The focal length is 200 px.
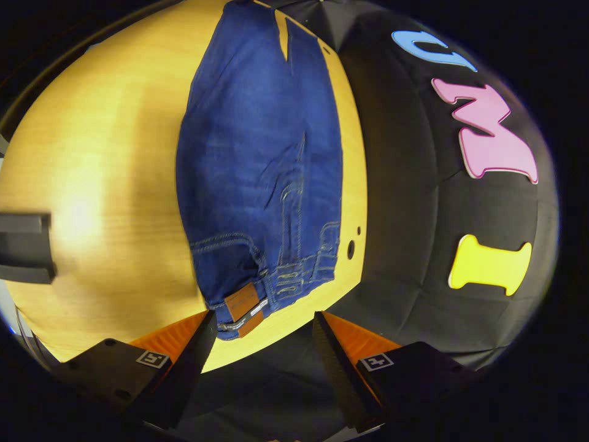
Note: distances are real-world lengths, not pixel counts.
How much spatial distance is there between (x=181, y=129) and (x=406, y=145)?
640 millimetres

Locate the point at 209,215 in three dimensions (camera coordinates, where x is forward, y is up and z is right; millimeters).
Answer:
(176, 7, -81)

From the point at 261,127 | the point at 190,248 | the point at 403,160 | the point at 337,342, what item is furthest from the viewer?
the point at 403,160

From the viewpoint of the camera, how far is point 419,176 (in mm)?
510

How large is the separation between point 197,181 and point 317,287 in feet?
1.033

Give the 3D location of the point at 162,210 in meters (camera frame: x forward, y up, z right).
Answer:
(0.140, 0.011, -0.111)

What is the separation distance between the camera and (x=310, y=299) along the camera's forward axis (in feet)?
1.171

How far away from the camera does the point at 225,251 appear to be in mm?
190

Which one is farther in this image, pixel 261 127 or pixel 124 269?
pixel 261 127

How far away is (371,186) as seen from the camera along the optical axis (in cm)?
64.7

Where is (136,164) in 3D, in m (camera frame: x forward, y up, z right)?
(0.116, 0.055, -0.126)

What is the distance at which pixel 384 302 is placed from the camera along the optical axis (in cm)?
59.1

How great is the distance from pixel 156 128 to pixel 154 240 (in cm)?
11.5

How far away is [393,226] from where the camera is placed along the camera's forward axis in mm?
596

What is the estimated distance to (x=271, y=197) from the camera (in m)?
0.240

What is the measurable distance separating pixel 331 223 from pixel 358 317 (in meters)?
0.540

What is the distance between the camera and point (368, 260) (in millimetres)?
662

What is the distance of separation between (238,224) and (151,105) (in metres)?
0.170

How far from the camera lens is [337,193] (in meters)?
0.404

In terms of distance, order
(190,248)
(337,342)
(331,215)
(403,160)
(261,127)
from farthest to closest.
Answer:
(403,160)
(331,215)
(261,127)
(190,248)
(337,342)

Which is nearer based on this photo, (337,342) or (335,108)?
(337,342)

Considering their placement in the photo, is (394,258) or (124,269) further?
(394,258)

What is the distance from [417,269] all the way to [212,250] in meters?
0.599
